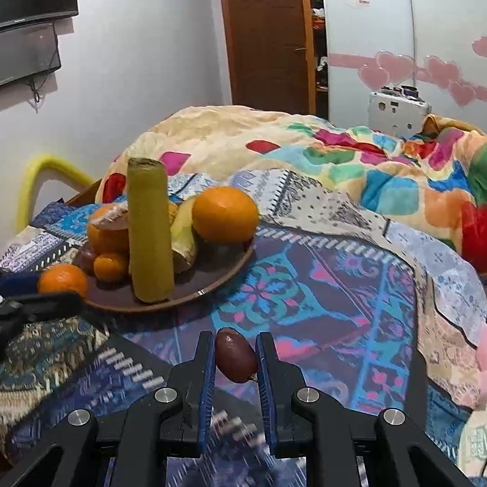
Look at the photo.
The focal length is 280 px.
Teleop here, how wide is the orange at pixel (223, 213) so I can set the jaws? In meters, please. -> Maybe 0.059 m.
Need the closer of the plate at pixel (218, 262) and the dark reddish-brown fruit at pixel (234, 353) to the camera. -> I'd say the dark reddish-brown fruit.
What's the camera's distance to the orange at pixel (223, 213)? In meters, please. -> Looks like 0.239 m.
